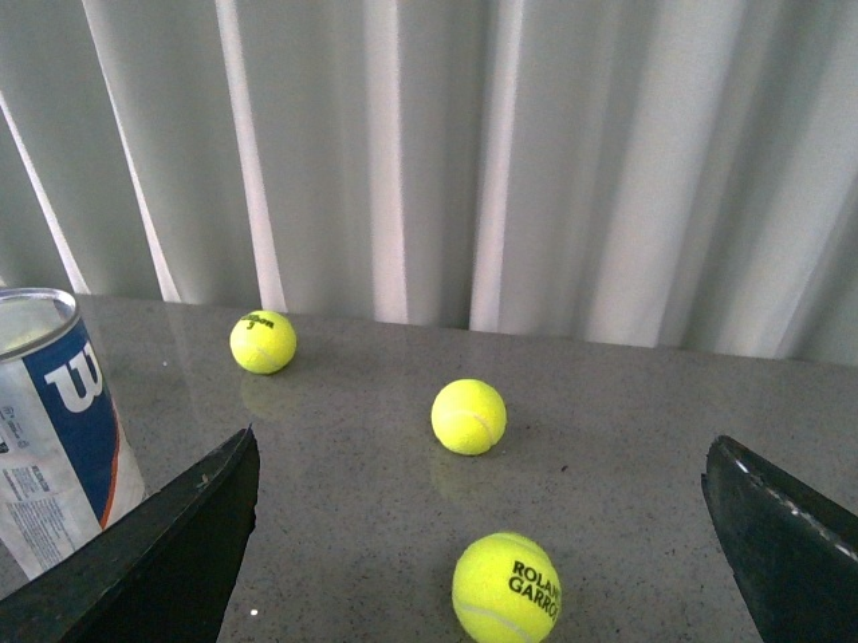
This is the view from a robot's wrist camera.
- the can side relative to gripper (left/right): Left.
- Cam-frame gripper up/down to face the can: Down.
- fingertips to the can along approach axis: 0.11 m.
